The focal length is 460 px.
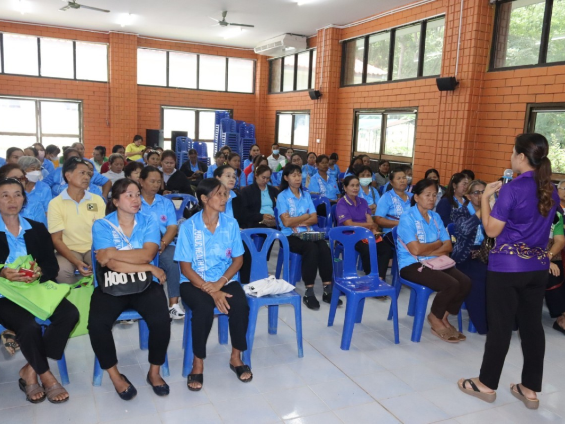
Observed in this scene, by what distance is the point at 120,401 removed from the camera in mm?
2375

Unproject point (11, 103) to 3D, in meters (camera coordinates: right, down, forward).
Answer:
(-6.40, -2.56, 10.90)

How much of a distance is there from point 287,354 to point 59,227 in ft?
5.77

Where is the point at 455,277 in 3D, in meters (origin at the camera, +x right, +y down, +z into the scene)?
(1.26, 0.48, 3.30)

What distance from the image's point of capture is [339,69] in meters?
9.95

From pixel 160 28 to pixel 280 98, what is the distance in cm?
344

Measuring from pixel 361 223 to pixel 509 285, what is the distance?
205 cm

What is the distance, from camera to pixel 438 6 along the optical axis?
7.29m

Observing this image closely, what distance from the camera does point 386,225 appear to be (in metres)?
4.33

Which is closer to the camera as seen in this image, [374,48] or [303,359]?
[303,359]

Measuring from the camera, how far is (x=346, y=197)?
4.29 m

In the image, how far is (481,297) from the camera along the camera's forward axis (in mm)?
3364

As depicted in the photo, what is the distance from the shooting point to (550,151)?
5.91 m

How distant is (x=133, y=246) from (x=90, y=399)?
2.76 feet

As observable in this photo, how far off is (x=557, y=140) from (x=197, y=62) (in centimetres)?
939

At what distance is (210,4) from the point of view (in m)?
8.45

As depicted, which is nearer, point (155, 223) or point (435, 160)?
point (155, 223)

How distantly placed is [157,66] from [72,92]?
220 cm

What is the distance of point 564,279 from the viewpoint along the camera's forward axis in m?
3.57

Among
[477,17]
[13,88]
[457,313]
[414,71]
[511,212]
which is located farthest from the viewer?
[13,88]

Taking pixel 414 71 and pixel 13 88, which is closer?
pixel 414 71

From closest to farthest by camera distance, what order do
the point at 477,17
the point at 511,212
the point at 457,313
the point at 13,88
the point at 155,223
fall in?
the point at 511,212 < the point at 155,223 < the point at 457,313 < the point at 477,17 < the point at 13,88

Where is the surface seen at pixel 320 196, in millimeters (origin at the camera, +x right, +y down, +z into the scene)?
(457, -182, 5517)
